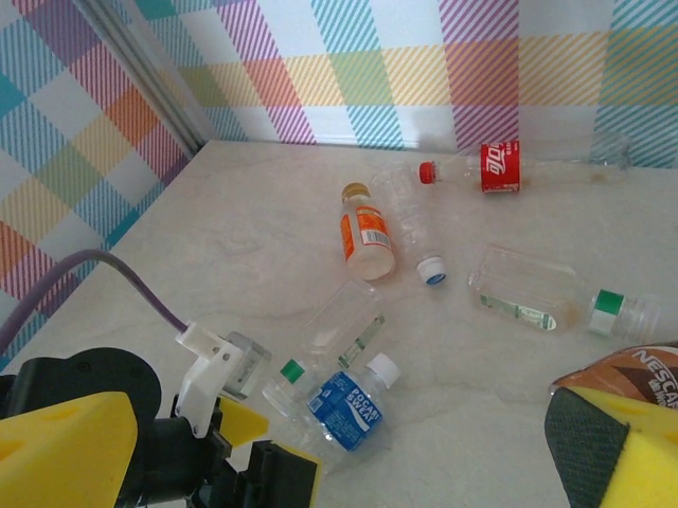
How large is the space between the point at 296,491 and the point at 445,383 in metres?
0.19

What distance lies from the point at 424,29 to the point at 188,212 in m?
0.50

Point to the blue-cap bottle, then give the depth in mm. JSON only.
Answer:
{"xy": [418, 237], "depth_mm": 494}

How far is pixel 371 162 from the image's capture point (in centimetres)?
68.1

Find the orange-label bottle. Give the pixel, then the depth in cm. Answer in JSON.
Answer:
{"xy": [366, 237], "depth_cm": 49.5}

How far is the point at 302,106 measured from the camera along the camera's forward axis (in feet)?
2.34

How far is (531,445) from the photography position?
36.4cm

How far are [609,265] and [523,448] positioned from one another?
219mm

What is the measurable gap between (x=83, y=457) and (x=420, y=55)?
0.57 meters

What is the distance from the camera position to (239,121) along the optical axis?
2.711 feet

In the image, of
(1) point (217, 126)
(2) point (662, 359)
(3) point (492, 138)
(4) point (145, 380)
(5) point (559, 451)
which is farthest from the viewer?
(1) point (217, 126)

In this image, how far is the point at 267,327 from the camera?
0.54 metres

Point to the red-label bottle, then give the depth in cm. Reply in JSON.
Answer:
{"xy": [497, 167], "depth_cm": 51.0}

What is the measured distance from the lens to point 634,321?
1.171ft

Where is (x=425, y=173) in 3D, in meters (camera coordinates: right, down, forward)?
(0.123, -0.111, 0.561)

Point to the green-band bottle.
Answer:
(530,302)

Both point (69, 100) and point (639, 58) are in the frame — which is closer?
point (639, 58)

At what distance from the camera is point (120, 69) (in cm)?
79.2

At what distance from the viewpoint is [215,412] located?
326 mm

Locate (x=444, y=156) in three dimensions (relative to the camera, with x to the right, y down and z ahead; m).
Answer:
(0.167, -0.150, 0.628)

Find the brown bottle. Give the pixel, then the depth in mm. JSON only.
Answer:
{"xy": [635, 370], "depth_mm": 320}

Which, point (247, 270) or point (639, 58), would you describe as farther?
point (247, 270)
